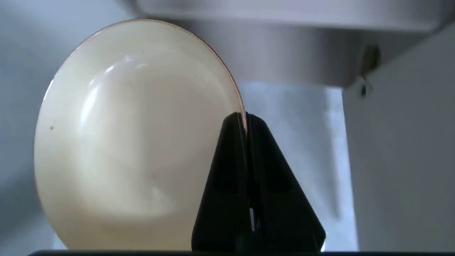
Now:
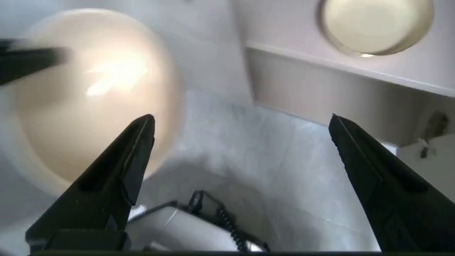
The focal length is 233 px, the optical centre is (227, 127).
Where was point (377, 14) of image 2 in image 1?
out of view
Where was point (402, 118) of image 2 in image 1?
[340, 59]
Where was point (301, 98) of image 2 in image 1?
[238, 61]
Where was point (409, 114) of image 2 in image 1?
[346, 53]
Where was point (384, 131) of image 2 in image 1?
[327, 76]
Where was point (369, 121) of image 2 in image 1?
[310, 69]
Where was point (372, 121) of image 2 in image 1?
[313, 69]
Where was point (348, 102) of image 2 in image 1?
[285, 54]
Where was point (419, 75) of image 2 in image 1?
[332, 10]
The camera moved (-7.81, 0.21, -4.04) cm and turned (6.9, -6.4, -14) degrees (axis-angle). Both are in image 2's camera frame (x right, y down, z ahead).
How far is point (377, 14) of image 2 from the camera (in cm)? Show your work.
In image 1: out of view, so can't triangulate
Depth by eye ≈ 34.0 cm
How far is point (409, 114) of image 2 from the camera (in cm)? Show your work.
In image 1: (346, 53)
Lens distortion: small
With the camera's turn undone = (346, 53) rotated by (-6.9, 6.4, 14) degrees = (389, 114)
Shift in x = 389 - 409 = -20 px
Pixels from centre = 389 - 227 = 162 px
Depth = (focal length · move right - pixels from centre · move ahead) / shift = (233 · (-7.81) - 162 · (-4.04)) / (-20) = (-1819.73 - (-654.48)) / (-20) = -1165.25 / (-20) = 58.3 cm
